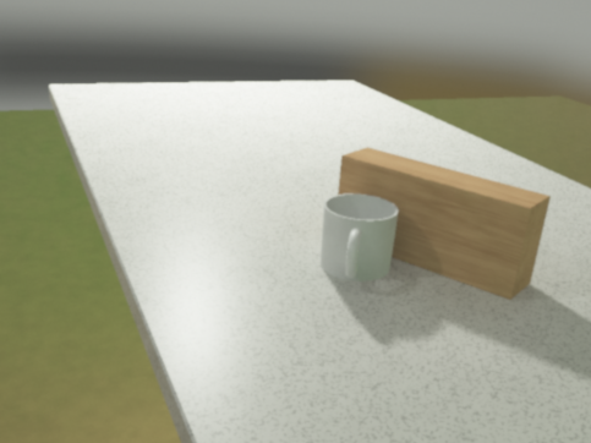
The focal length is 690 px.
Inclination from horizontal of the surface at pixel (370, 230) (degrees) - 90 degrees
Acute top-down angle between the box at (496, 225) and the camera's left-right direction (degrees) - 39 degrees
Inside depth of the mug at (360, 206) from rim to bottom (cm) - 5.9 cm
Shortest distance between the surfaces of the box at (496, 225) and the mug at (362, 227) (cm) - 0.8 cm
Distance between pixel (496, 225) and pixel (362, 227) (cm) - 12.3 cm
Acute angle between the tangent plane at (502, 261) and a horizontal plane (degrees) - 90 degrees
